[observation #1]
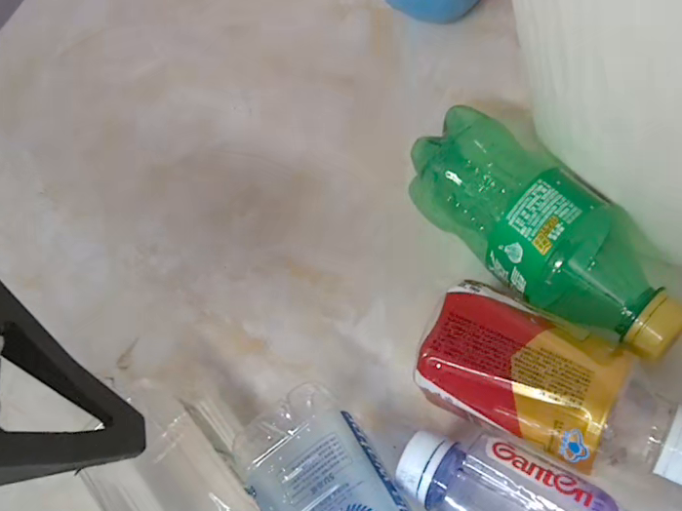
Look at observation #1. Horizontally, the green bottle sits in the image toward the right.
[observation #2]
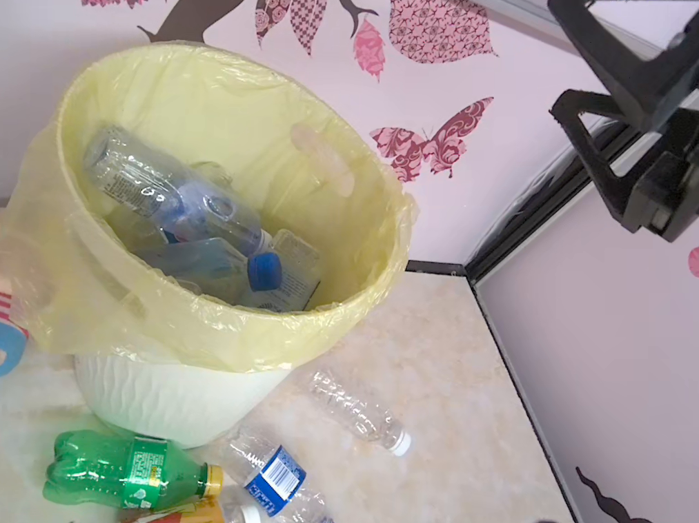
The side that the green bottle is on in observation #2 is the left.
